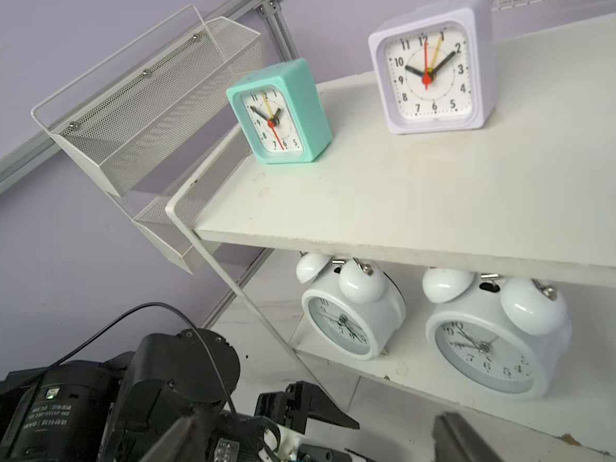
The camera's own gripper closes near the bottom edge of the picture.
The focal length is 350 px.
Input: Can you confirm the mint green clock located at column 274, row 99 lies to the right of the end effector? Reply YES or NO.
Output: NO
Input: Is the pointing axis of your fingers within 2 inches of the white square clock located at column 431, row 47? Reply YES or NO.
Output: NO
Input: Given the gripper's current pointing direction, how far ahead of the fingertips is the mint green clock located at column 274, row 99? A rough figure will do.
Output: ~20 centimetres
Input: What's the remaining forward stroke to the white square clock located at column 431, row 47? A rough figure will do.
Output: ~15 centimetres
